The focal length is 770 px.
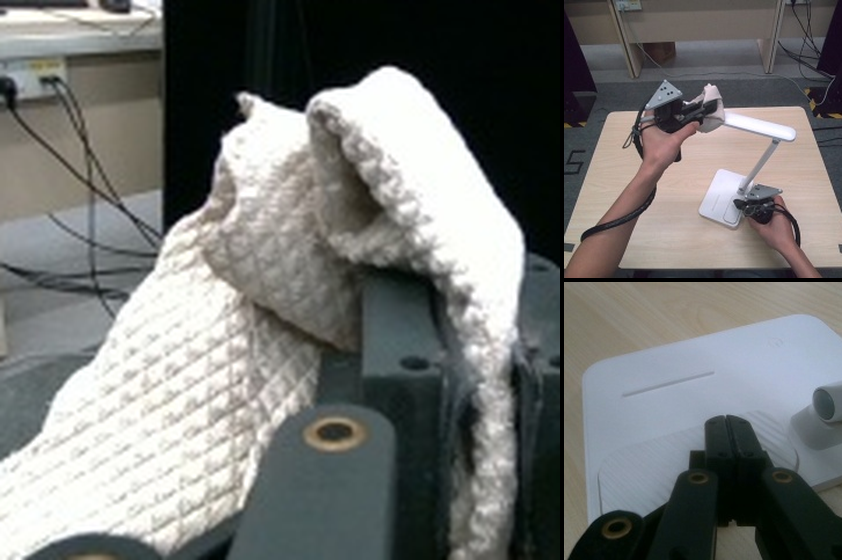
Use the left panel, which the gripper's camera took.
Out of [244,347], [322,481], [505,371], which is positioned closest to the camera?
[322,481]

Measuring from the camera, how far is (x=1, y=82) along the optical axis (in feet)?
5.149

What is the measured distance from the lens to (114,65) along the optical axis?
1688 mm

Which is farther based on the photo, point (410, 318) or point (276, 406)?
point (276, 406)

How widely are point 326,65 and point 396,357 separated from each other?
1439 millimetres

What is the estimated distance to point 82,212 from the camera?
2.386m

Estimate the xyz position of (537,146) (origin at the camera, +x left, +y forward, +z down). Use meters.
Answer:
(-0.415, 1.185, -0.216)

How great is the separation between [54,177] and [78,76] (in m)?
0.225

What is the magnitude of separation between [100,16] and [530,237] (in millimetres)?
1055

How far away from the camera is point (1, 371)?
1.807 metres

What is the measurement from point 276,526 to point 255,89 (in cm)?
150.8

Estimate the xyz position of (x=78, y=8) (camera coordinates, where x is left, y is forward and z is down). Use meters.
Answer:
(0.432, 1.739, -0.596)

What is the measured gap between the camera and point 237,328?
13.8 centimetres

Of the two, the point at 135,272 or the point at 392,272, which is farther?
the point at 135,272

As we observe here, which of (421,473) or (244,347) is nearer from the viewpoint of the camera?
(421,473)

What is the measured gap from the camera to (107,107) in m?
1.718

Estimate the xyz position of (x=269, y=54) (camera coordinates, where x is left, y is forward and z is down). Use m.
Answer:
(0.016, 1.461, -0.429)

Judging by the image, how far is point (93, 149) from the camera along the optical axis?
173.9cm

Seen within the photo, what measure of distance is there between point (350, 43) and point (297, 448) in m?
1.414

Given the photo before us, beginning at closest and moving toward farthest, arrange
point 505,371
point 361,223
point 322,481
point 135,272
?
point 322,481 → point 505,371 → point 361,223 → point 135,272

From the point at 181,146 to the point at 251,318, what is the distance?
1465 mm

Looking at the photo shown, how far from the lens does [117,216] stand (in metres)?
2.213

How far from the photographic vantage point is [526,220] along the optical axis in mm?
1234
